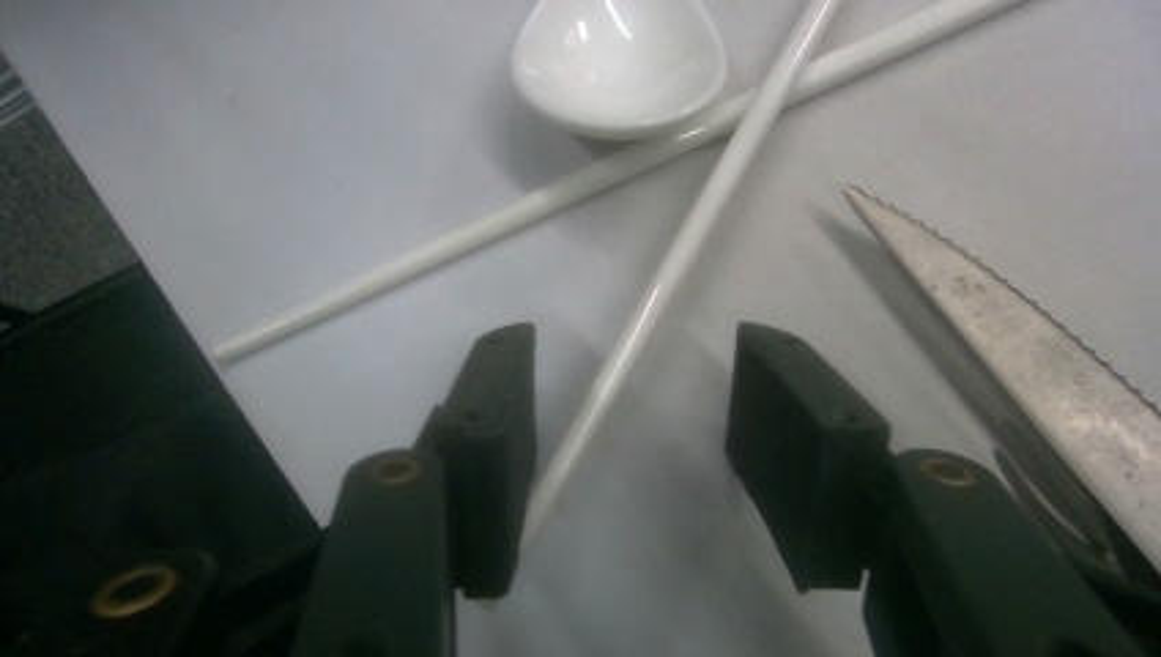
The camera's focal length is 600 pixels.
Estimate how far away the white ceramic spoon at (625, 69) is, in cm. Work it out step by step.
Physical size ≈ 4.2 cm
Endpoints: (513, 69), (724, 69)
Size in the image = 724 - 513 = 211 px
Distance = focal length × physical size / size in the image = 600 × 4.2 / 211 = 11.9 cm
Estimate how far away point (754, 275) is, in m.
0.12
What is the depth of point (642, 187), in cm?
12.6
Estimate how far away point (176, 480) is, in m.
0.18
